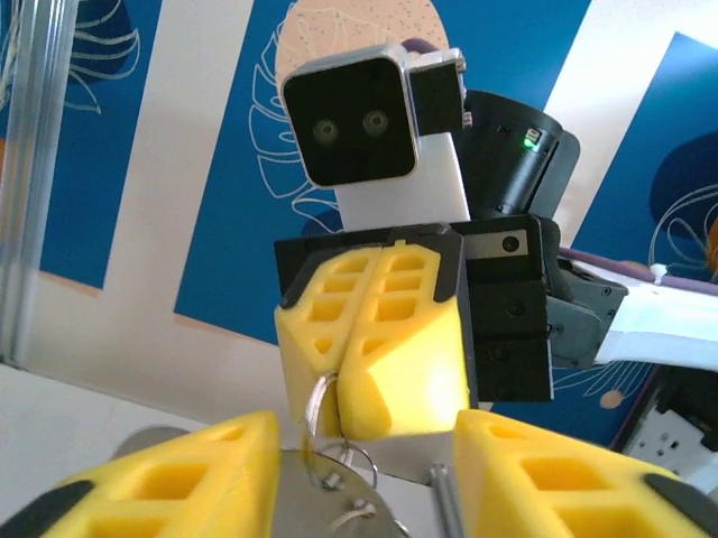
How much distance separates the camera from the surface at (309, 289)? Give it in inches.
Estimated at 5.0 inches.
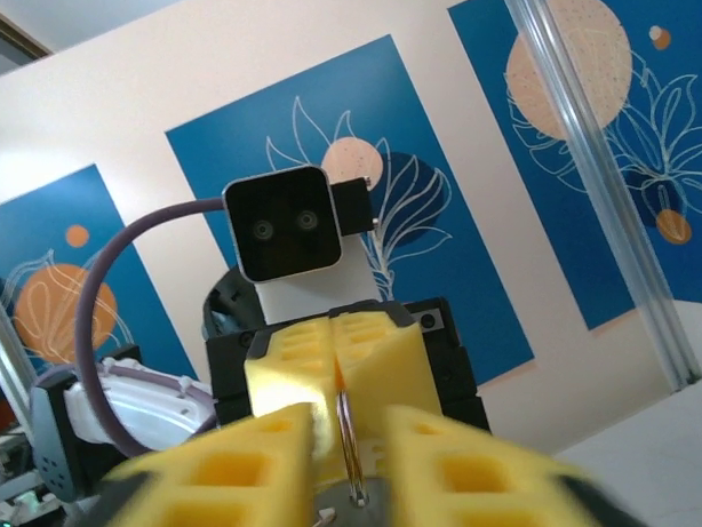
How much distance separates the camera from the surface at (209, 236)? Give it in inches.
Estimated at 29.1 inches.
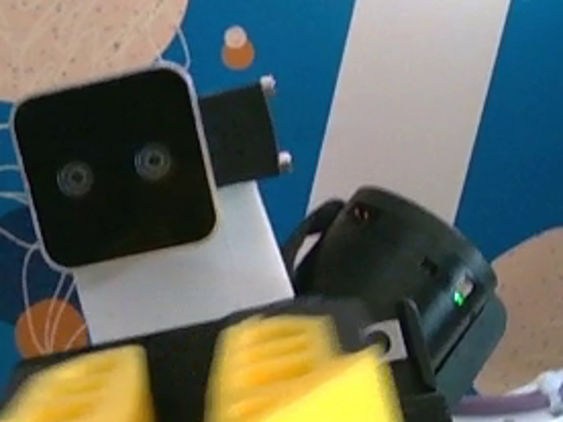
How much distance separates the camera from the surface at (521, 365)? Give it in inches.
Estimated at 28.7 inches.
